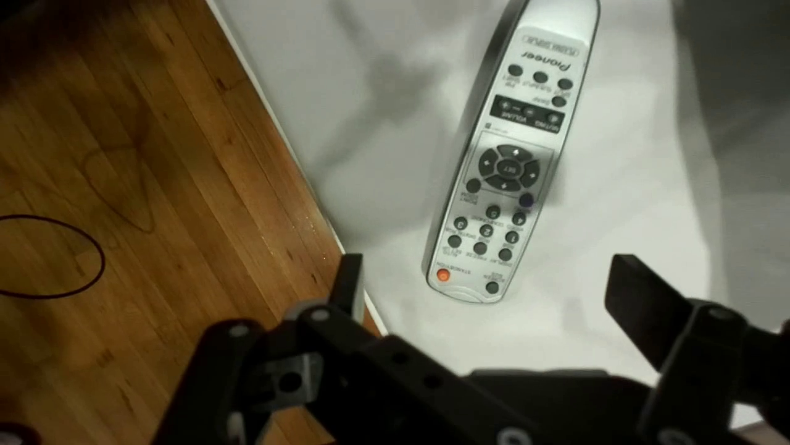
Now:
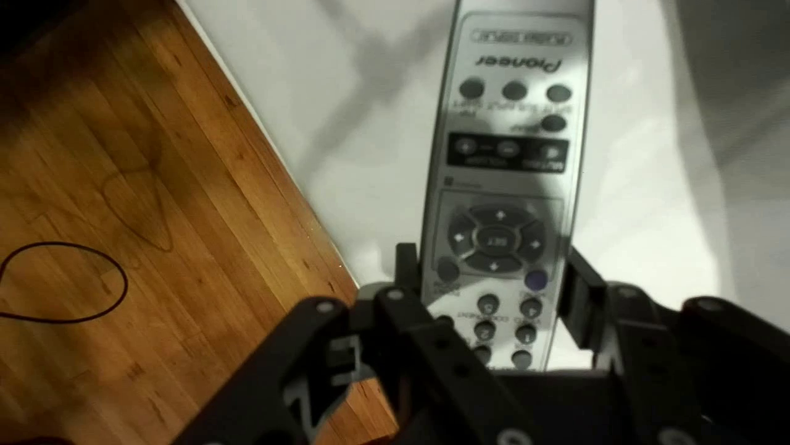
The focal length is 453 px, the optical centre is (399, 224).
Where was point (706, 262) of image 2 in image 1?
[700, 249]
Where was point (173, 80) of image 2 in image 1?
[164, 59]
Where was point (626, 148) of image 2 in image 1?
[628, 133]
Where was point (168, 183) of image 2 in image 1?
[153, 165]
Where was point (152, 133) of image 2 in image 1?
[138, 112]
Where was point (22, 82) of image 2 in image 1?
[4, 51]
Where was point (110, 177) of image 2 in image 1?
[91, 154]
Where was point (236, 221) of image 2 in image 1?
[220, 207]
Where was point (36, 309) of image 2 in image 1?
[3, 288]
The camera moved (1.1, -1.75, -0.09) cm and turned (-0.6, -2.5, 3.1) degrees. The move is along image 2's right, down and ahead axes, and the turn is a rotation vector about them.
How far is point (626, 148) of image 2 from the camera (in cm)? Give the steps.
Same point in image 1: (628, 133)
Lens distortion: small
Corrected for the turn = (628, 133) rotated by (0.6, 2.5, -3.1) degrees = (648, 113)
Parallax in y = 113 − 148 = -35 px
Pixels from centre = 113 − 224 = -111 px
Depth = (focal length × move down − pixels from centre × move ahead) ÷ parallax = (453 × (-1.75) − (-111) × (-0.09)) ÷ (-35) = (-792.75 − 9.99) ÷ (-35) = -802.74 ÷ (-35) = 22.9 cm
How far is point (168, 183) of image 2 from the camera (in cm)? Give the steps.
Same point in image 1: (153, 165)
Lens distortion: small
Corrected for the turn = (153, 165) rotated by (0.6, 2.5, -3.1) degrees = (175, 174)
Parallax in y = 174 − 183 = -9 px, too small to triangulate
Depth by eye ≈ 84.3 cm
